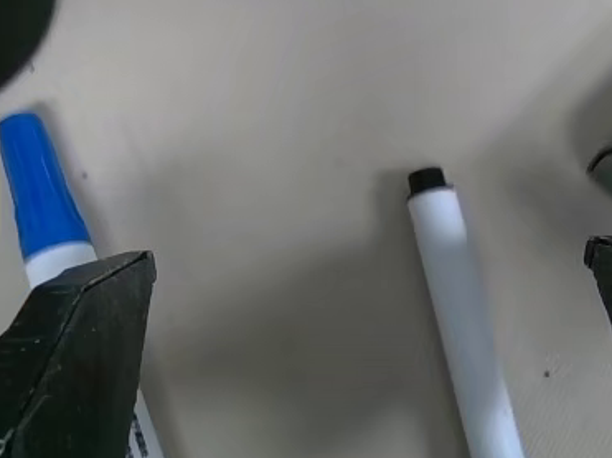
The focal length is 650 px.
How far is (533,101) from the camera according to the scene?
14.1cm

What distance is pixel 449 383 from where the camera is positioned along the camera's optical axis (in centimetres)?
13.1

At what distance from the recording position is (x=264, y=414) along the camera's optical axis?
0.435 feet

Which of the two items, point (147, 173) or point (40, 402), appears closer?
point (40, 402)

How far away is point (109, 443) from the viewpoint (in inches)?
3.13

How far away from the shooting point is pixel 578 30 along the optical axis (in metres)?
0.143

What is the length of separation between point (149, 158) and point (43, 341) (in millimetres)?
82

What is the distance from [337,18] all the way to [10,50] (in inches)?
2.93

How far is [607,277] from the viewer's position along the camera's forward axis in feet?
0.323

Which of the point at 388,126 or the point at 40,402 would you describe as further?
the point at 388,126

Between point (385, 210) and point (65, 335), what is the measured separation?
0.082 m

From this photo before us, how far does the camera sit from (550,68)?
5.59 inches

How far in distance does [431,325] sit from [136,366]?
0.064 meters

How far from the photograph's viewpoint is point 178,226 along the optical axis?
14.2 centimetres

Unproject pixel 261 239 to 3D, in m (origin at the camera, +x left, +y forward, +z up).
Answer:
(0.009, 0.140, -0.002)

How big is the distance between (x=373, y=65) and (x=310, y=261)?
47 mm

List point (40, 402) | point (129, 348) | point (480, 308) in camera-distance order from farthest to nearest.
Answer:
point (480, 308), point (129, 348), point (40, 402)

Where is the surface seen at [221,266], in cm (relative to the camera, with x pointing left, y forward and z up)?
(1.8, 13.9, -0.8)

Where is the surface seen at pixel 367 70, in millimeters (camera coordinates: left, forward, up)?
(-14, 146, 36)

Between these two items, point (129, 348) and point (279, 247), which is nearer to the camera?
point (129, 348)

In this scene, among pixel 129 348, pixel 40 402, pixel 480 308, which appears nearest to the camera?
pixel 40 402

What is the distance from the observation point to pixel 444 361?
0.132 metres

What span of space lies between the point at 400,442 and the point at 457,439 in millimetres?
11
